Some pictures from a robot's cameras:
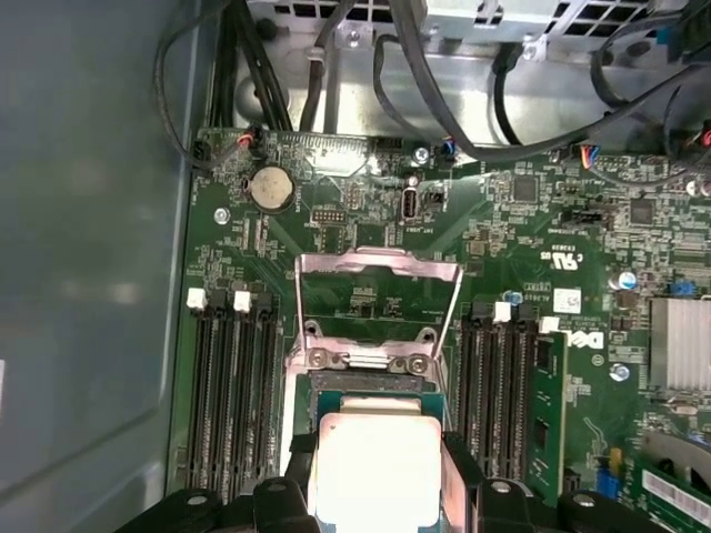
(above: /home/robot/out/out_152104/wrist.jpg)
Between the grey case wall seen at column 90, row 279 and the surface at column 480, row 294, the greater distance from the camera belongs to the surface at column 480, row 294.
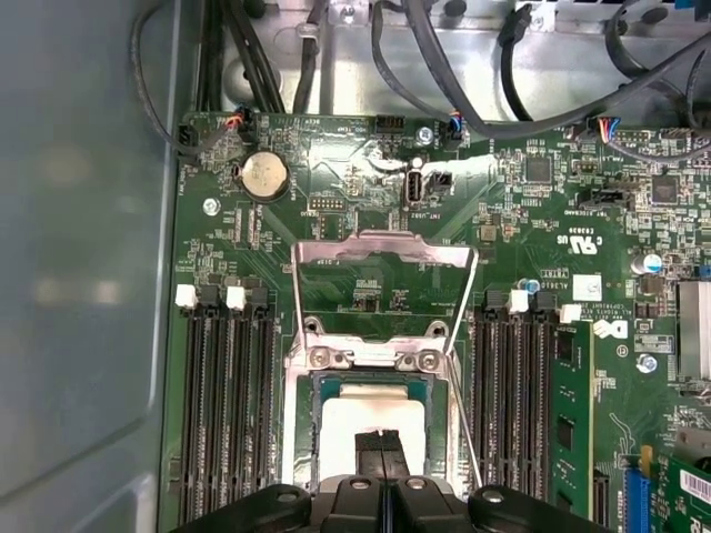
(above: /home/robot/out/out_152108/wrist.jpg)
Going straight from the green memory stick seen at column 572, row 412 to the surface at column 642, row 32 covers 19.1 centimetres.
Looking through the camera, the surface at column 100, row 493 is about 14.9 centimetres away.
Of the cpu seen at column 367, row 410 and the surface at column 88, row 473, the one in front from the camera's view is the surface at column 88, row 473.
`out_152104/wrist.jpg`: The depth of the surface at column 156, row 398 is 19.4 centimetres.
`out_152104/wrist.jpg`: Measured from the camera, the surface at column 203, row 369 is 20.3 centimetres away.
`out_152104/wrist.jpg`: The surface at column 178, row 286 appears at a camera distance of 20.9 centimetres.
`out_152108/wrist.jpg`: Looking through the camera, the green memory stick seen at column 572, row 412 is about 17.0 centimetres away.
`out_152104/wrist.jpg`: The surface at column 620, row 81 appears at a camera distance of 23.4 centimetres.
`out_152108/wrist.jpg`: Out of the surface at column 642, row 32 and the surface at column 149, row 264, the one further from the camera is the surface at column 642, row 32.
